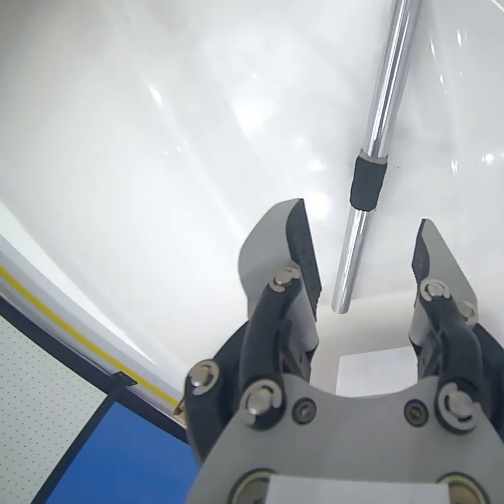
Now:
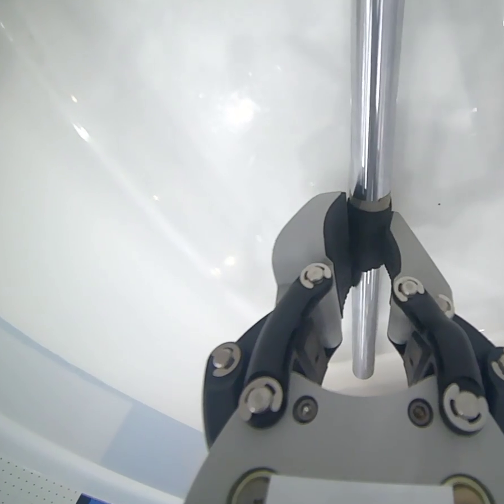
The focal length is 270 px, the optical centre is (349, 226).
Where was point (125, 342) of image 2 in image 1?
[144, 273]
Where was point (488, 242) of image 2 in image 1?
[428, 195]
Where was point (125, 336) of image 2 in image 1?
[145, 267]
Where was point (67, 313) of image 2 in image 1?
[100, 243]
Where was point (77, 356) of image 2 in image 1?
[96, 287]
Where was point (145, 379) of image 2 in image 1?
[152, 314]
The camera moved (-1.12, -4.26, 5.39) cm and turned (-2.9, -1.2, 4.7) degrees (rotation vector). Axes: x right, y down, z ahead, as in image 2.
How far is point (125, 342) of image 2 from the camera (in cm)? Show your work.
Same point in image 1: (144, 273)
Lens distortion: too large to triangulate
Depth by eye ≈ 19.9 cm
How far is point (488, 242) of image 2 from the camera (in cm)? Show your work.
Same point in image 1: (428, 195)
Lens distortion: small
Corrected for the turn = (428, 195) rotated by (2.9, 1.2, -4.7) degrees = (431, 174)
Disparity in y = 174 - 242 = -68 px
Pixels from centre = 174 - 226 = -52 px
Depth = (focal length · move down - pixels from centre · move ahead) / disparity = (270 · (-4.26) - (-52) · 5.39) / (-68) = (-1150.2 - (-280.28)) / (-68) = -869.92 / (-68) = 12.8 cm
